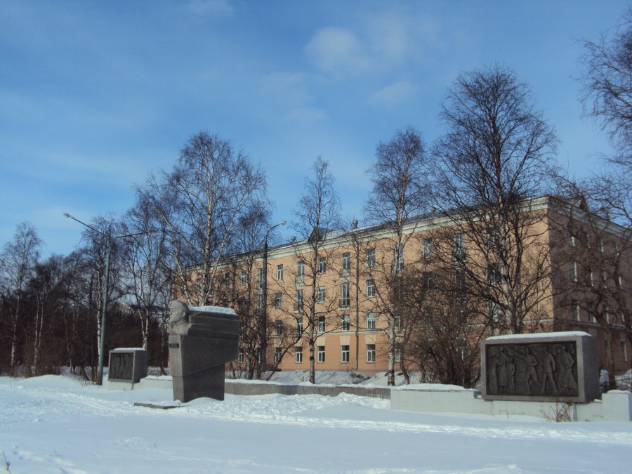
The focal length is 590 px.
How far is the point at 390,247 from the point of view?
95.5ft

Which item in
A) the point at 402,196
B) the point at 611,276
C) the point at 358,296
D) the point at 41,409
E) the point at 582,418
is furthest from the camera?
the point at 358,296

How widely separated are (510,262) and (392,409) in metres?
7.94

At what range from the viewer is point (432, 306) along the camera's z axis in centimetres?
2108

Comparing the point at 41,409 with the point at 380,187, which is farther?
the point at 380,187

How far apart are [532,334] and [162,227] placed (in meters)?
24.1

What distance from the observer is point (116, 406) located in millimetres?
17969

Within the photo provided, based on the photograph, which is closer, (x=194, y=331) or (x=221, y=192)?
(x=194, y=331)

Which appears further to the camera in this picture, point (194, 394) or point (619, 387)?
point (619, 387)

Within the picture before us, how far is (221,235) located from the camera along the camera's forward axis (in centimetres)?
2928

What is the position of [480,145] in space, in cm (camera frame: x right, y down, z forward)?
(571, -317, 2038)

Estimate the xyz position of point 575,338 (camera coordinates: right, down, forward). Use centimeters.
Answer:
(587, 229, 1329)

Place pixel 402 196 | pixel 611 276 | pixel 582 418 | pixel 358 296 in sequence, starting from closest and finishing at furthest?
pixel 582 418 → pixel 611 276 → pixel 402 196 → pixel 358 296

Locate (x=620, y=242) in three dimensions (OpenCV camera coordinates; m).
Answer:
(10.14, 0.19, 19.58)

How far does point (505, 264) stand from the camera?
62.0 feet

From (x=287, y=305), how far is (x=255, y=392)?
1136 inches

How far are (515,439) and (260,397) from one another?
10.3 metres

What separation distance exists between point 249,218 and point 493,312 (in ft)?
45.4

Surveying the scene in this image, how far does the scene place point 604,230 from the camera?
63.9ft

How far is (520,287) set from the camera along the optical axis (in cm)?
1995

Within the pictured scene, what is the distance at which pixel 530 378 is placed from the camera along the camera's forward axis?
45.6ft

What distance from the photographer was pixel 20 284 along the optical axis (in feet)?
156

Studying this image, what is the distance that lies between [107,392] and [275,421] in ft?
46.1
